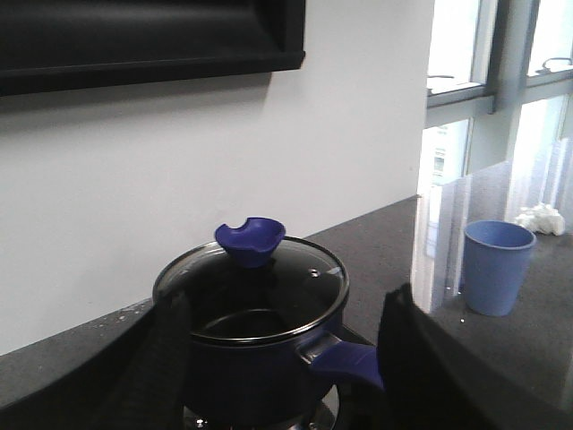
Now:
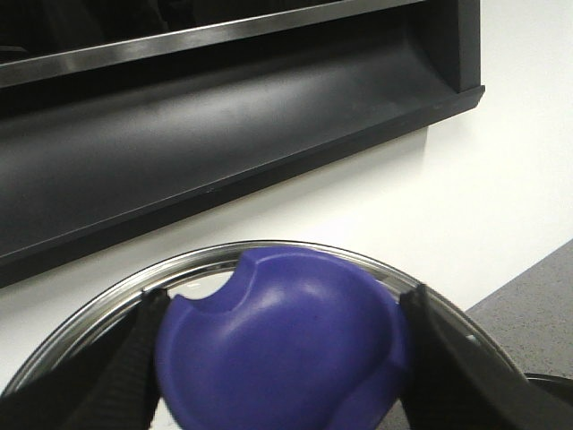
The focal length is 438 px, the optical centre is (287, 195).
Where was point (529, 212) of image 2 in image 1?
[353, 176]
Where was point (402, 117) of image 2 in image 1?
[233, 60]
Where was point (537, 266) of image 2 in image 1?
[355, 221]
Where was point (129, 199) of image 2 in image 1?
out of view
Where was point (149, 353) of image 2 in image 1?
on the gripper
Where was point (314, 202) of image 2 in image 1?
[158, 121]
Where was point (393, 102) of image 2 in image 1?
[228, 46]
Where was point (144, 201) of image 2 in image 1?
out of view
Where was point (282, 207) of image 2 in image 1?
[127, 118]
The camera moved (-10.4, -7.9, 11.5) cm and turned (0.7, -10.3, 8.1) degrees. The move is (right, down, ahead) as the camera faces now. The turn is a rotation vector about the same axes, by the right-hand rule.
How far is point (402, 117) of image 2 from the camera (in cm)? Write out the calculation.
In image 1: (233, 60)
Lens distortion: small
Without the rotation = (233, 60) rotated by (-0.7, 10.3, -8.1) degrees = (294, 70)
Shift in x = 294 - 402 = -108 px
Pixels from centre = 294 - 287 = 7 px
Depth = (focal length · move right - pixels from centre · move ahead) / shift = (438 · (-10.4) - 7 · 11.5) / (-108) = (-4555.2 - 80.5) / (-108) = -4635.7 / (-108) = 42.9 cm
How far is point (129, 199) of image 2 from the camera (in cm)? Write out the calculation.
In image 1: out of view, so can't triangulate
Depth by eye ≈ 32.7 cm
